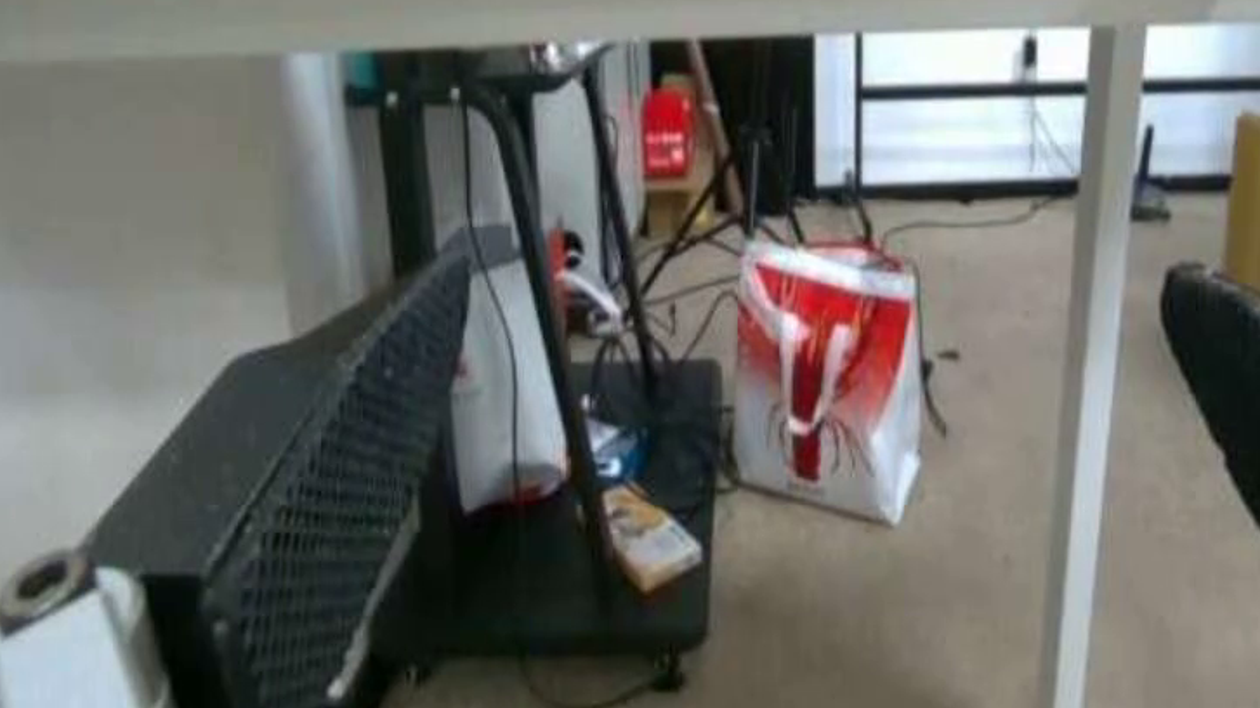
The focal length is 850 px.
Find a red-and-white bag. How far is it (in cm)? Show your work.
Pixel: (826, 417)
Opposite edges: (737, 379), (921, 386)
Size in the image = √((921 - 737)² + (386 - 379)²) = 184 px
True size ≈ 30.0 cm
Distance from the camera = focal length · true size / size in the image = 850 · 30.0 / 184 = 138.6 cm
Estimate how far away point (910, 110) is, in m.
2.937
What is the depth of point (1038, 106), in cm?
292.7
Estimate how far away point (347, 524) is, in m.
0.081
